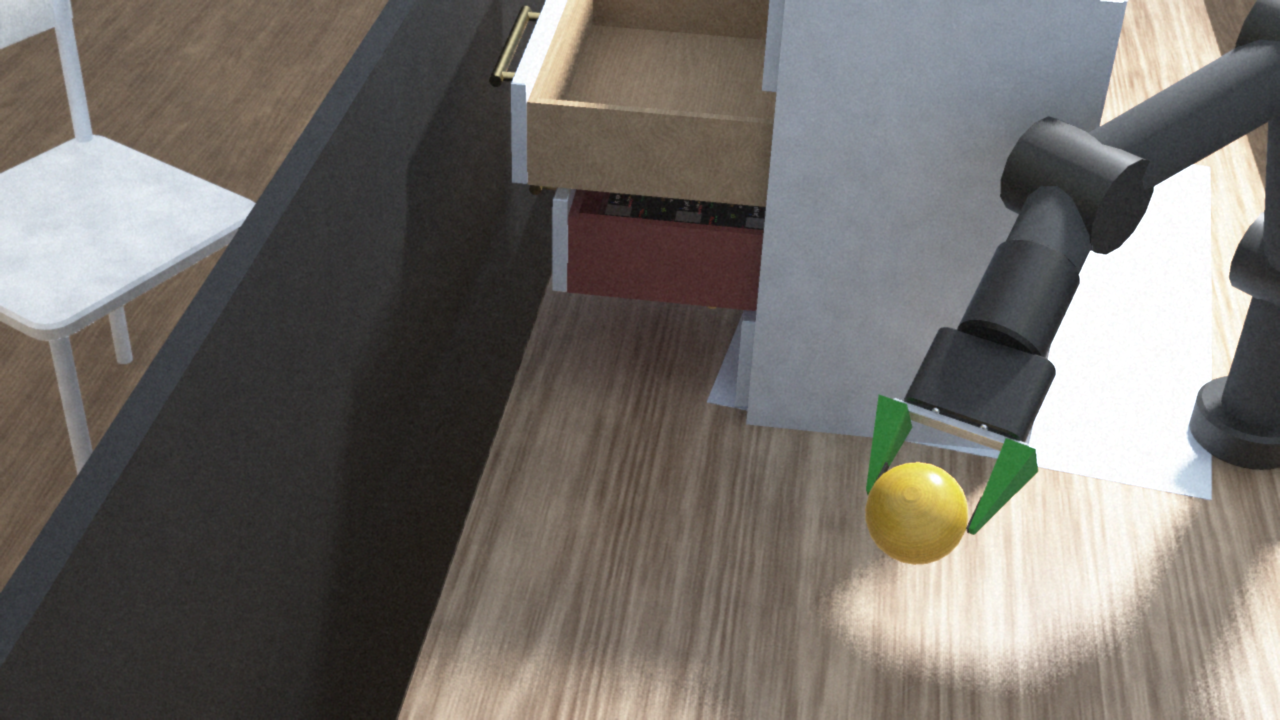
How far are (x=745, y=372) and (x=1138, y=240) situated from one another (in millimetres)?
526

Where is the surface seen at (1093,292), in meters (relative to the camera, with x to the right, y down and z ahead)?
(0.442, -0.066, 1.617)

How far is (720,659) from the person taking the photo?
3.956 feet

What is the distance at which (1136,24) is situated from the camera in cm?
213.2

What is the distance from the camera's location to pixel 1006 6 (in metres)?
1.182

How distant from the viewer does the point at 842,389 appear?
4.577 feet

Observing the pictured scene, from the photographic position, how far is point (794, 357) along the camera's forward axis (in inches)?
54.41

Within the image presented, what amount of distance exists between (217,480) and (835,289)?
575 millimetres

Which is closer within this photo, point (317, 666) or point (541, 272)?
point (317, 666)

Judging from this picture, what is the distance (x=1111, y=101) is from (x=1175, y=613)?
2.839 ft

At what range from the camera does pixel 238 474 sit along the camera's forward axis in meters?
0.977

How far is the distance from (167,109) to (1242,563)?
10.104ft

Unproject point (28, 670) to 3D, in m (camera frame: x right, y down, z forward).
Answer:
(-0.269, 0.136, 0.728)

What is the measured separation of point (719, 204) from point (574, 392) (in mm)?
215

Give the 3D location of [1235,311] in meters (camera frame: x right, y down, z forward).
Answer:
(0.575, -0.047, 1.600)

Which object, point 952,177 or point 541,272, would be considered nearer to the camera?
point 952,177

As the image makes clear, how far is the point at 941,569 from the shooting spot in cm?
129.1

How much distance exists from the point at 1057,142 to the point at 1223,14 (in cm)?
366.4

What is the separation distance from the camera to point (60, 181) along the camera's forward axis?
2.673m

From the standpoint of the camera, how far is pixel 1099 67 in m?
1.200

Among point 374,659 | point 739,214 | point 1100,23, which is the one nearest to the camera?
point 1100,23

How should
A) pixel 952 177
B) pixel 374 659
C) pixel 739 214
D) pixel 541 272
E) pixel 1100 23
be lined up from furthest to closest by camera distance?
pixel 541 272
pixel 739 214
pixel 374 659
pixel 952 177
pixel 1100 23
